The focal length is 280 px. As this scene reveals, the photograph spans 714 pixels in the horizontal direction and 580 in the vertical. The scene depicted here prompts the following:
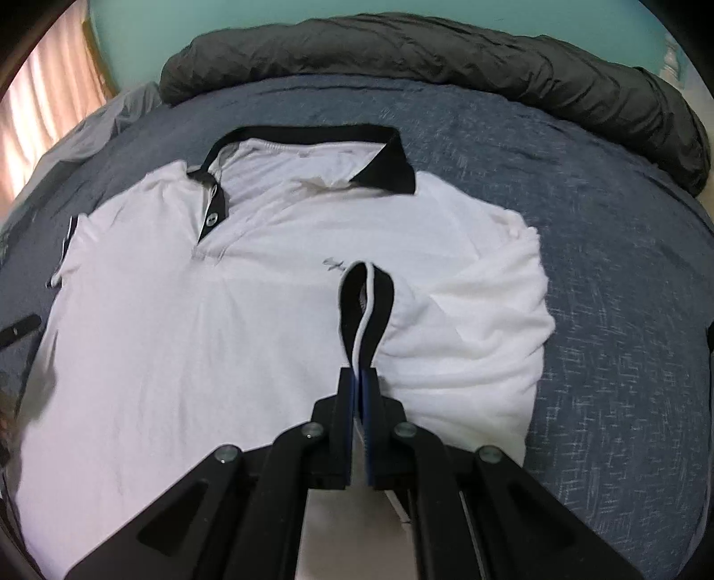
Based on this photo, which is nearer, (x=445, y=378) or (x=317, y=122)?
(x=445, y=378)

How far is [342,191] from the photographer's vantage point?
21.7 centimetres

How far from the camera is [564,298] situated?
16.4 centimetres

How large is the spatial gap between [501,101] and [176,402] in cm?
70.0

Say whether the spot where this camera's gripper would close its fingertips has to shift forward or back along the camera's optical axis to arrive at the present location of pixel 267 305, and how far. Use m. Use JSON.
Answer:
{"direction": "forward", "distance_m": 0.038}

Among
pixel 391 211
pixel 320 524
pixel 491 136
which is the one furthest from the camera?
pixel 491 136

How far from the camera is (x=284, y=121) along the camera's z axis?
0.356 m

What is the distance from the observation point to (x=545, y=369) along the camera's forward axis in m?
0.139

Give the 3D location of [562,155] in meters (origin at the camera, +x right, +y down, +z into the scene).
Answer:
(0.317, -0.233, 0.285)

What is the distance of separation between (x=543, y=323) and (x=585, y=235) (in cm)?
15.1

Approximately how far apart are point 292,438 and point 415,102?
20.34 inches

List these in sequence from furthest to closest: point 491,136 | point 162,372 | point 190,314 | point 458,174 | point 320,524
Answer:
point 491,136 → point 458,174 → point 190,314 → point 162,372 → point 320,524

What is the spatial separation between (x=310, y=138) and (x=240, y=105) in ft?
1.162

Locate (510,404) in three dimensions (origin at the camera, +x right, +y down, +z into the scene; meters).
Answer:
(0.083, 0.053, 0.124)

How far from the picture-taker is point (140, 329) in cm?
16.4

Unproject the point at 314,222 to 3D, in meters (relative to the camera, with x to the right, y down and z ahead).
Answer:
(-0.032, -0.064, 0.200)

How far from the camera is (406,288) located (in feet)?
0.524

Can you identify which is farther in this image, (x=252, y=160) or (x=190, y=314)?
(x=252, y=160)

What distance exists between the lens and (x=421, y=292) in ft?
0.533

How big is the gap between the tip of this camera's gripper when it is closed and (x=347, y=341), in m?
0.025

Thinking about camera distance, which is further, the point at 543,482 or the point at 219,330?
the point at 219,330

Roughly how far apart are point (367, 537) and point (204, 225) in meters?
0.260

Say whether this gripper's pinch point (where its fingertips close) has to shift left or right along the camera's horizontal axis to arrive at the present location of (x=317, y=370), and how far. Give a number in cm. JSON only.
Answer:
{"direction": "left", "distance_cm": 2.3}

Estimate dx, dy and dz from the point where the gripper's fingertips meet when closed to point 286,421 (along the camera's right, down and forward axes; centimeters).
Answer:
(-3.8, 2.3, 0.1)

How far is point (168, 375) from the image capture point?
145mm

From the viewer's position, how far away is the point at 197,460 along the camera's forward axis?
0.118 m

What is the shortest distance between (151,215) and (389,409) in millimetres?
321
